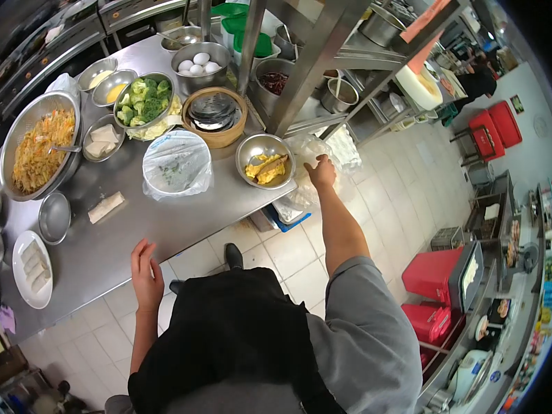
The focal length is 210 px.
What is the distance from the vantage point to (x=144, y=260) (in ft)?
1.154

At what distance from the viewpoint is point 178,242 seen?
1.677 feet

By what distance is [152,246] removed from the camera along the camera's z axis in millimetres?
381

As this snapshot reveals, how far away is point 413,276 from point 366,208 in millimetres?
857

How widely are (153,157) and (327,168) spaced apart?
476 mm

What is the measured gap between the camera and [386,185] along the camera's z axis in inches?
68.00

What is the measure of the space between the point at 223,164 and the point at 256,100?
21.4cm

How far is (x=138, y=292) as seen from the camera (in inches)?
13.39

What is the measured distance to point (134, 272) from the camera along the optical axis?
34.4cm

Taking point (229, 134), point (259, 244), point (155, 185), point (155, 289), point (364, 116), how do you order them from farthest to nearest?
point (364, 116) > point (259, 244) > point (229, 134) > point (155, 185) > point (155, 289)

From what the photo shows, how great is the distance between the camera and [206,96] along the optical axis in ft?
1.675

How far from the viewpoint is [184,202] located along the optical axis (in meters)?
0.527

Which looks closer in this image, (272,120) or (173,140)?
(173,140)

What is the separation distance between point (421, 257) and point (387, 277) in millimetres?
486

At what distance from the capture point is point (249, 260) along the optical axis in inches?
52.26

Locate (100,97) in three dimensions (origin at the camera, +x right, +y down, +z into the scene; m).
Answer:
(-0.498, -0.337, 0.399)

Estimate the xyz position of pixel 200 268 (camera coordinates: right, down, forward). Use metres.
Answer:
(-0.472, 0.387, 1.246)

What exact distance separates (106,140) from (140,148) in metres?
0.110

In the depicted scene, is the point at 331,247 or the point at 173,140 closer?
the point at 331,247

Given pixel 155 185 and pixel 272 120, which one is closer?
pixel 155 185

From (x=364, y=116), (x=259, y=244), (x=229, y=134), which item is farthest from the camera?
(x=364, y=116)

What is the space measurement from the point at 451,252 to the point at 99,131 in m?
2.610

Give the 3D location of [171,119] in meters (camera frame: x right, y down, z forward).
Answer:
(-0.259, -0.226, 0.460)
